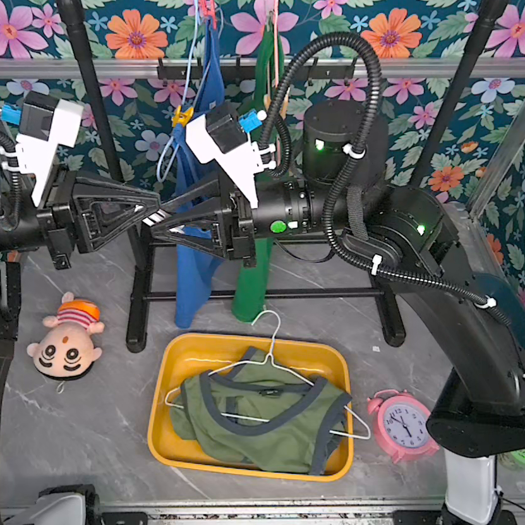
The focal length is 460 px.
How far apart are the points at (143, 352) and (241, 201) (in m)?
0.62
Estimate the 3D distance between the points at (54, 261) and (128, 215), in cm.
8.2
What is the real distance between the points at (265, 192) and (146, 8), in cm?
60.8
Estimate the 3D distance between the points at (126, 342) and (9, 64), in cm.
62.0
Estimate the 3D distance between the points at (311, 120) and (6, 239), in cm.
29.5
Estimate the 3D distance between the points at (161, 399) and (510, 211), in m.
0.94
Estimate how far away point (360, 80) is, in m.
1.00
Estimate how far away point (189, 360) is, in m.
0.94
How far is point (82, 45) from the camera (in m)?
0.65
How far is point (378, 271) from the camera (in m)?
0.41
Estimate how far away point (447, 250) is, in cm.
42.0
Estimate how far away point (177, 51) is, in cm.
93.7
